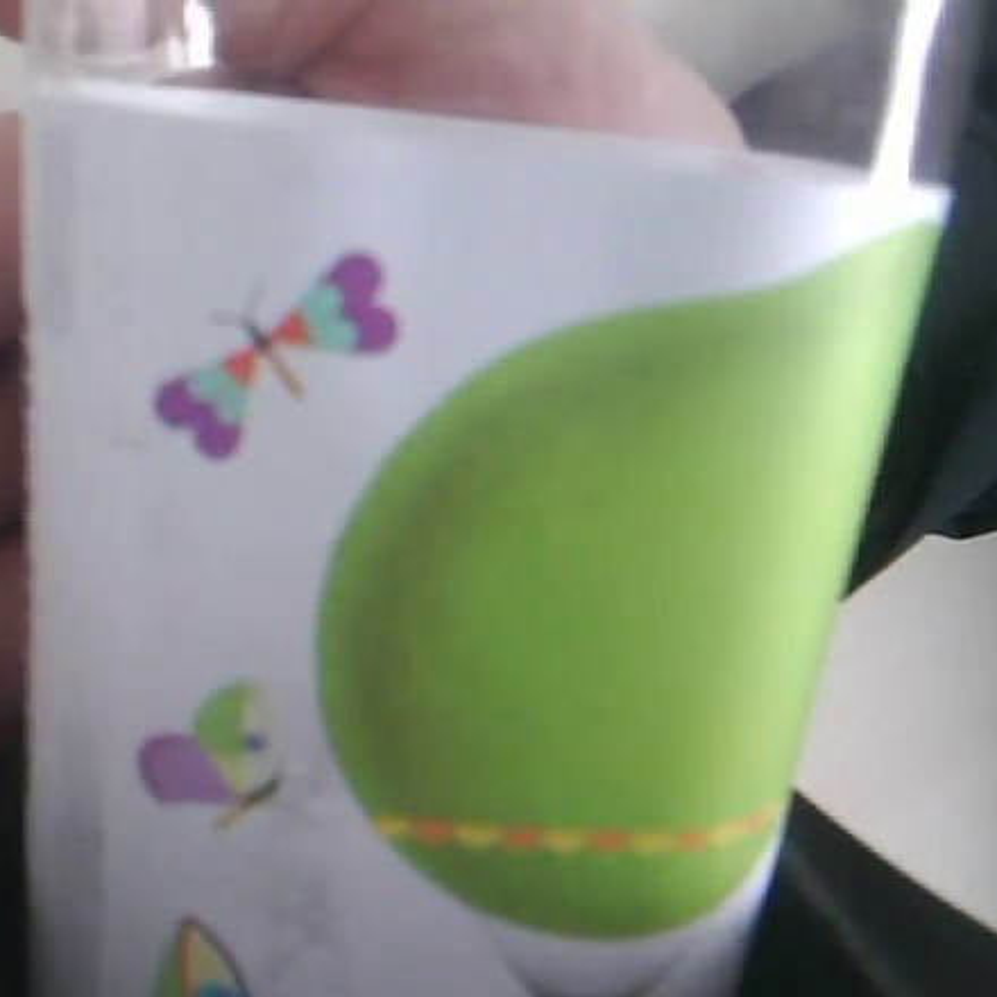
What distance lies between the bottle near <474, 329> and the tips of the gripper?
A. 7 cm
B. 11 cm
A. 7 cm
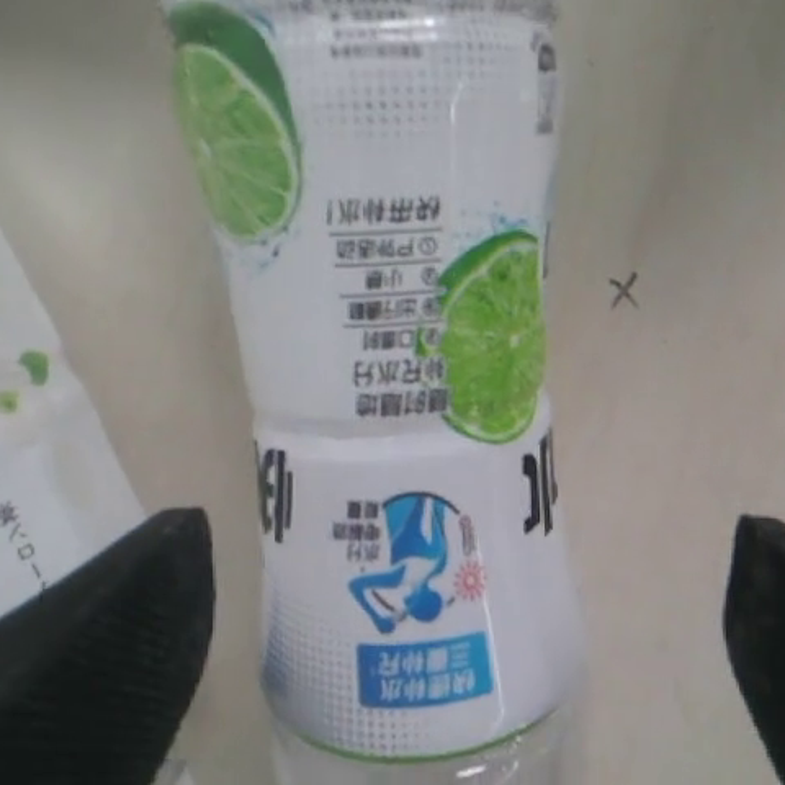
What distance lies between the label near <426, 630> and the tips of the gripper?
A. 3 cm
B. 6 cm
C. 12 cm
A. 3 cm
